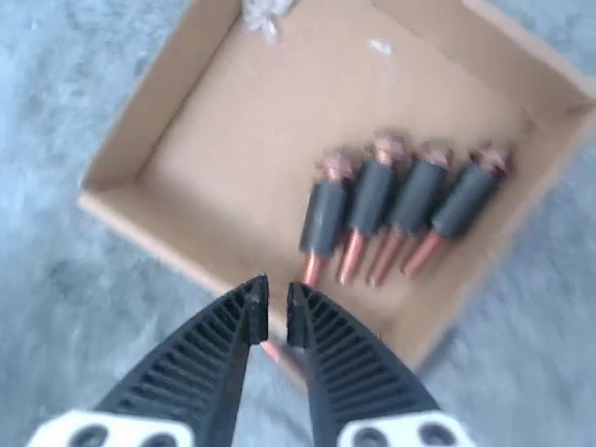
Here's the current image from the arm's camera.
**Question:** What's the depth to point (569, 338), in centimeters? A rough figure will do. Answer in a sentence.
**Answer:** From where the picture was taken, point (569, 338) is about 22 centimeters away.

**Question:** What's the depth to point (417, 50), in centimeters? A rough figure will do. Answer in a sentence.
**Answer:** From where the picture was taken, point (417, 50) is about 23 centimeters away.

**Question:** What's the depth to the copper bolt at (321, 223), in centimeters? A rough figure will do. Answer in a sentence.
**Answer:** From where the picture was taken, the copper bolt at (321, 223) is about 22 centimeters away.

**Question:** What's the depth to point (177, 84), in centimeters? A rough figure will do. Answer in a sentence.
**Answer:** From where the picture was taken, point (177, 84) is about 22 centimeters away.

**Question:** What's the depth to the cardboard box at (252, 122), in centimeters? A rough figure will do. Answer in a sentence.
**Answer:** From where the picture was taken, the cardboard box at (252, 122) is about 23 centimeters away.

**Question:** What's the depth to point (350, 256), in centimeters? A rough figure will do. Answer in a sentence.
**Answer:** From where the picture was taken, point (350, 256) is about 23 centimeters away.

